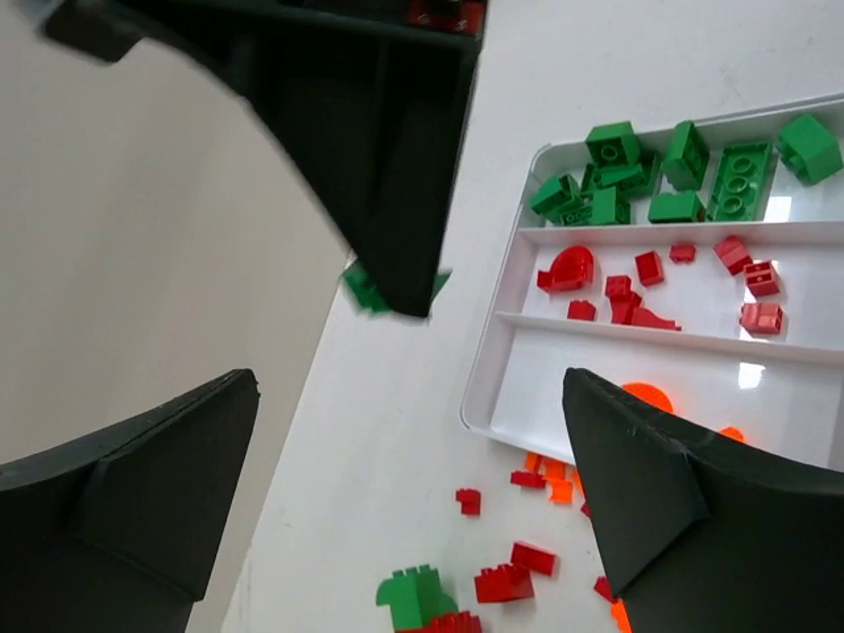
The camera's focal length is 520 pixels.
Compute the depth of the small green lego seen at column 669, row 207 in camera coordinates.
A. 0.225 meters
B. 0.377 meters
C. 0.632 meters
B. 0.377 meters
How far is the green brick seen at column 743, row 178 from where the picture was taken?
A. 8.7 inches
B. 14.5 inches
B. 14.5 inches
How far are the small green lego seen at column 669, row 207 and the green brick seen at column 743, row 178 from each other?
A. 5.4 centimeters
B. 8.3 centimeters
A. 5.4 centimeters
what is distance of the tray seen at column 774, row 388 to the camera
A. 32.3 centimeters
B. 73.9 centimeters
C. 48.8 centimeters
A. 32.3 centimeters
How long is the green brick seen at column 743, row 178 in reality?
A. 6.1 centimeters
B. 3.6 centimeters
A. 6.1 centimeters
